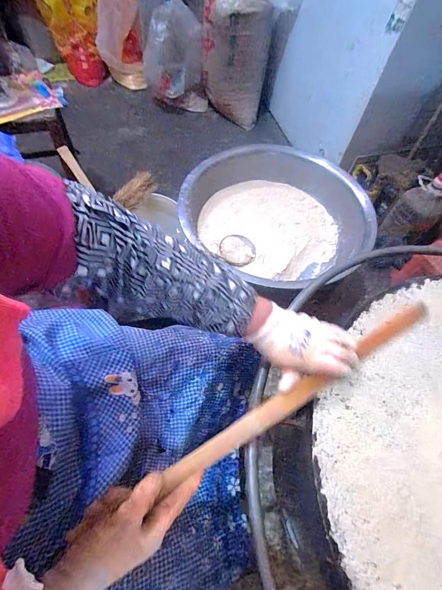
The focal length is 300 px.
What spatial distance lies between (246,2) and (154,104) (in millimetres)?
719

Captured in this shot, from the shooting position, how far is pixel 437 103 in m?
1.028

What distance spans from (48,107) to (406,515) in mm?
1311

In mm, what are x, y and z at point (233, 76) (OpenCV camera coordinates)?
(61, -1054, 1456)

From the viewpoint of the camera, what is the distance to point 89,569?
293 mm

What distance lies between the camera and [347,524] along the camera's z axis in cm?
36.8

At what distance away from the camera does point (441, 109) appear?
3.419 feet

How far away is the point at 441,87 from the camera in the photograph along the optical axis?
0.983 metres

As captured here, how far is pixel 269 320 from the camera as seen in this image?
1.357 feet

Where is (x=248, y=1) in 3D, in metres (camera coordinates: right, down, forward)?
(0.112, -1.191, 1.225)

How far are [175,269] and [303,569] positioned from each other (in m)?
0.386

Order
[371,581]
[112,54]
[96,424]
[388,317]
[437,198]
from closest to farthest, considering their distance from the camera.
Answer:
[371,581] → [96,424] → [388,317] → [437,198] → [112,54]

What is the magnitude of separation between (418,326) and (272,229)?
493 millimetres

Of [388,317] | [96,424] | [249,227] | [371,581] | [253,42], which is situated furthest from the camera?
[253,42]

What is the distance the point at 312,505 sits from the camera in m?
0.383

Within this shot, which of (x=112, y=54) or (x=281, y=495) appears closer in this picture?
(x=281, y=495)

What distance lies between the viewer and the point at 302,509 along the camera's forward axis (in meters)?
0.384

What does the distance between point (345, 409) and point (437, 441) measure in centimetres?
13.0

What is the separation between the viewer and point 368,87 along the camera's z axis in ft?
3.572

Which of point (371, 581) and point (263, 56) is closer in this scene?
point (371, 581)

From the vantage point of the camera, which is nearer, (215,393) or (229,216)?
(215,393)

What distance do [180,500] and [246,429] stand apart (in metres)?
0.116

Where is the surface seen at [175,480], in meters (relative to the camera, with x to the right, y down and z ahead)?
(-0.055, 0.222, 0.361)
